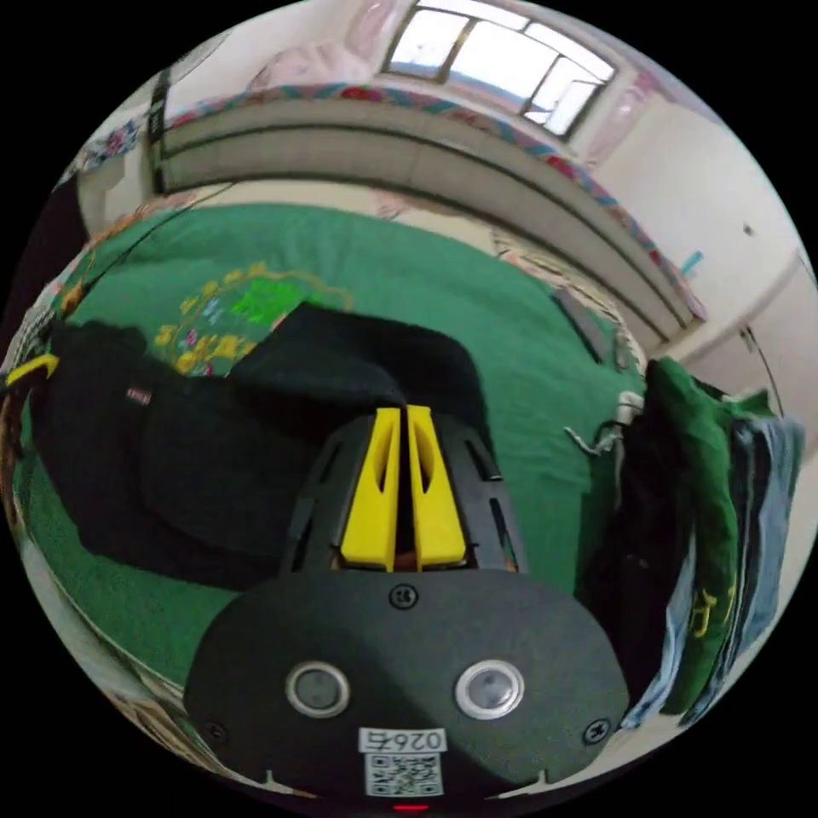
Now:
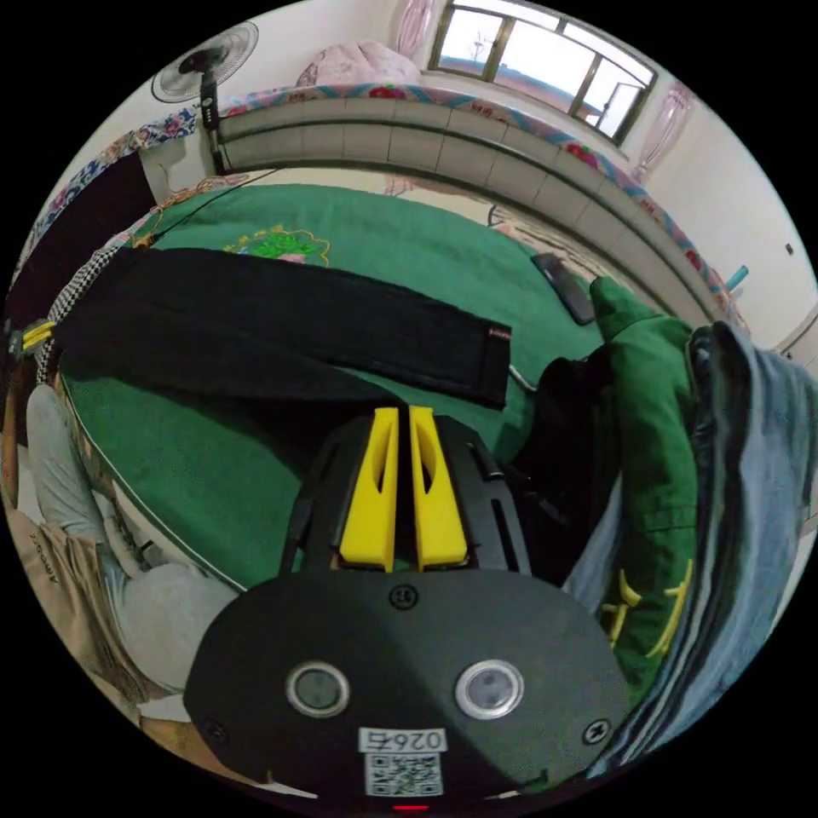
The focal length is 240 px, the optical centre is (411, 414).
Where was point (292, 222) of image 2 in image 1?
[279, 260]
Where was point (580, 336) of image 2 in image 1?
[603, 377]
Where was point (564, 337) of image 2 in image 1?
[596, 384]
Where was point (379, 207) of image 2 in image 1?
[387, 237]
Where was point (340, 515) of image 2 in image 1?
on the gripper
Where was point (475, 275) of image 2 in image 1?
[518, 330]
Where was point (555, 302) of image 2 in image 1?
[580, 345]
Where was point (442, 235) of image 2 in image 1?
[470, 277]
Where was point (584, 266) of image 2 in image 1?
[580, 289]
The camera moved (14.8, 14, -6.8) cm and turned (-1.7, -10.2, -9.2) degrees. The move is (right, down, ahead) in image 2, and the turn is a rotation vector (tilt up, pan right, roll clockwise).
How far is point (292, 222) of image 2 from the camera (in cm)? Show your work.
In image 1: (279, 260)
Lens distortion: too large to triangulate
Depth by eye: about 38.9 cm
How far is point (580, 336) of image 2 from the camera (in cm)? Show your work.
In image 1: (603, 377)
Lens distortion: too large to triangulate
Depth by eye: about 40.0 cm
